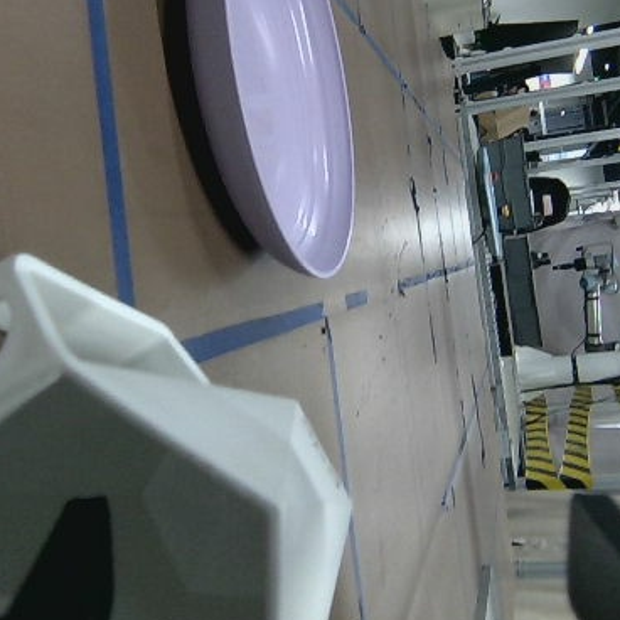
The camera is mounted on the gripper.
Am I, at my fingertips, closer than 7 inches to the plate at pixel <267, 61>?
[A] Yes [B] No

B

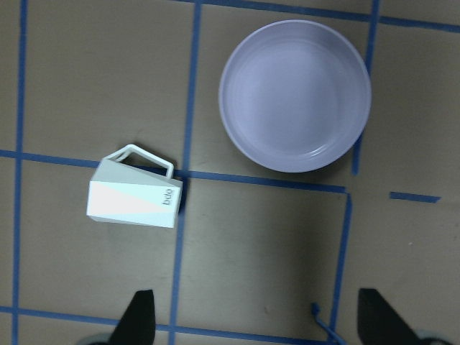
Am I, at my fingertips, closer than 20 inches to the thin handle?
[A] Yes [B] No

A

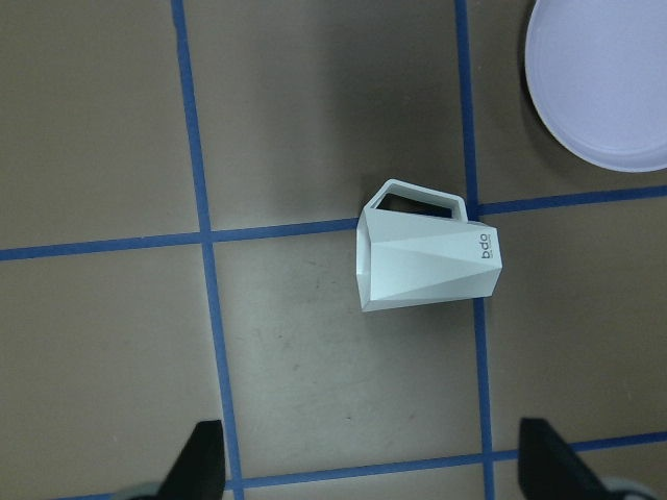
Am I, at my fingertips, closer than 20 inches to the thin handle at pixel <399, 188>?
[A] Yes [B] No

A

